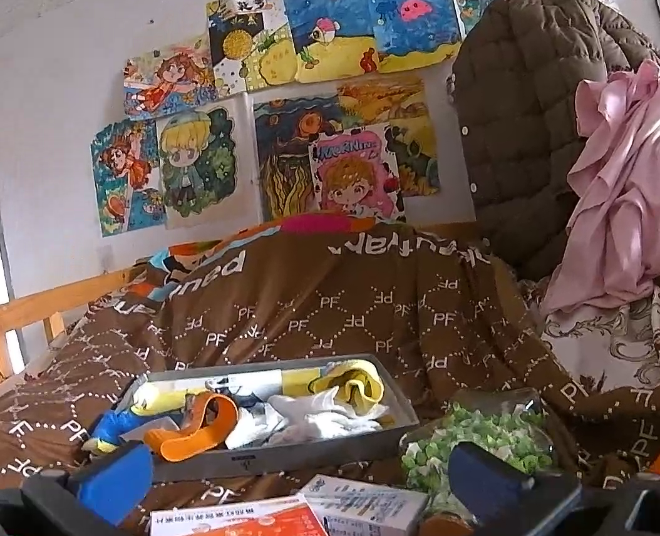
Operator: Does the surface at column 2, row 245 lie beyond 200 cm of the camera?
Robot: no
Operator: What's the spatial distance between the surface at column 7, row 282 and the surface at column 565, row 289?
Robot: Around 180.3 cm, point to point.
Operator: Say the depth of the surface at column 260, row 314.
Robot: Roughly 80.4 cm from the viewpoint.
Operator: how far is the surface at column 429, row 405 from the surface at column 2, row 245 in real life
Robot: Estimated: 168.7 cm.
